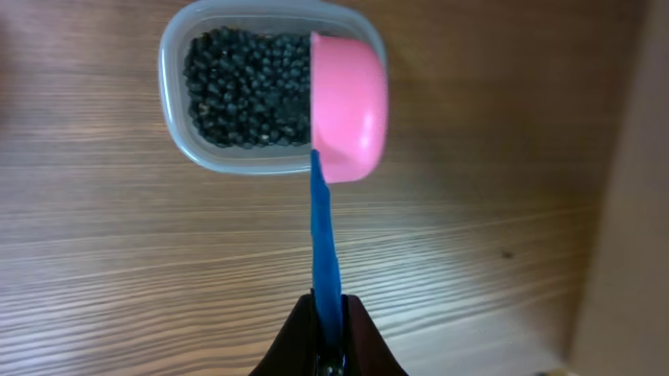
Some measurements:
distance camera the point at column 553, row 320
Answer:
Roughly 53 centimeters
Which is farther out, the point at column 429, row 335 or the point at column 361, row 342?
Answer:
The point at column 429, row 335
Tell which is farther away: the point at column 213, row 157 or the point at column 506, row 88.
Answer:
The point at column 506, row 88
I need the depth offset of the point at column 170, row 157 relative to the point at column 363, row 315, please.
Answer:
Roughly 22 centimeters
distance from the point at column 213, row 157 to the point at column 170, row 157?
Answer:
Roughly 8 centimeters
